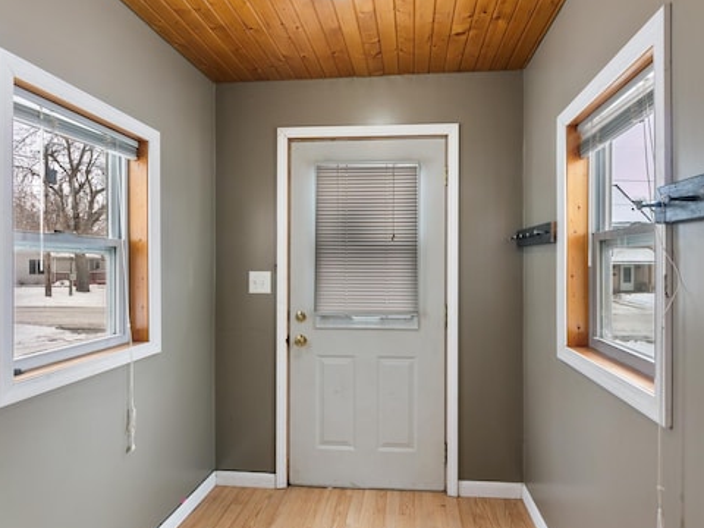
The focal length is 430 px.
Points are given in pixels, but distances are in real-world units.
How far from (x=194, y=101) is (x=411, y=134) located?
1.25m

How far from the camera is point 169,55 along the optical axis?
221 cm

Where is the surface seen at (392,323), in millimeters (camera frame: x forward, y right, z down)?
(2573, 250, 354)

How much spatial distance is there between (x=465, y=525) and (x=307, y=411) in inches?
42.1

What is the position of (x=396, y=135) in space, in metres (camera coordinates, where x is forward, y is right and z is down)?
(2.53, 0.27, -0.77)

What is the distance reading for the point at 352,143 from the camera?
8.48 feet

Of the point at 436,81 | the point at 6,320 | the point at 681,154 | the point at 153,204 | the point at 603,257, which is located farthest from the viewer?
the point at 436,81

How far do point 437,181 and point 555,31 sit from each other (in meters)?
0.95

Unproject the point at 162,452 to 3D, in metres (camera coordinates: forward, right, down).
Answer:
(2.19, -0.92, 0.92)

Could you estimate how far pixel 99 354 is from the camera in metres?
1.82

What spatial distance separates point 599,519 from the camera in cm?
142

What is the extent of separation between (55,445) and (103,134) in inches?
46.2

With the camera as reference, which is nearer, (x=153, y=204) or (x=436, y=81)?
(x=153, y=204)

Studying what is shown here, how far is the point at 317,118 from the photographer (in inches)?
103

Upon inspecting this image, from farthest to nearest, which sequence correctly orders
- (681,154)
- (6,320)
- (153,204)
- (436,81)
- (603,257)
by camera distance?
(436,81)
(153,204)
(603,257)
(6,320)
(681,154)

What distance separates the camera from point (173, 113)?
7.43 feet

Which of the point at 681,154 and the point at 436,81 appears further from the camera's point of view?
the point at 436,81

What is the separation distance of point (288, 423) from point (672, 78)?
8.18ft

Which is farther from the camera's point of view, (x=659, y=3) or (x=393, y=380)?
(x=393, y=380)

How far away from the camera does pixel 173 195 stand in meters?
2.28

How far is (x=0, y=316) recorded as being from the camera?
51.9 inches

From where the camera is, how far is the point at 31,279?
157 centimetres

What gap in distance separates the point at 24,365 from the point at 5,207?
1.74 ft
